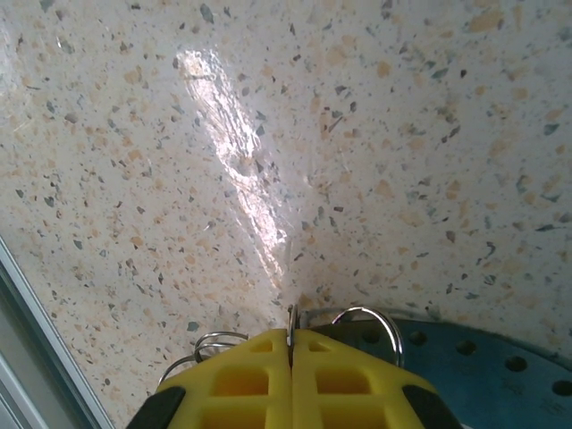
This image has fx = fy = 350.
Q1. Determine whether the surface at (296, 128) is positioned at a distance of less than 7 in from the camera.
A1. yes

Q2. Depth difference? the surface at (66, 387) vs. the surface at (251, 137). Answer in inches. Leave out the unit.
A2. 3.1

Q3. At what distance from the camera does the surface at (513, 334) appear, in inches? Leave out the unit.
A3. 3.3

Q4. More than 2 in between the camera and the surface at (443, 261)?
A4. yes

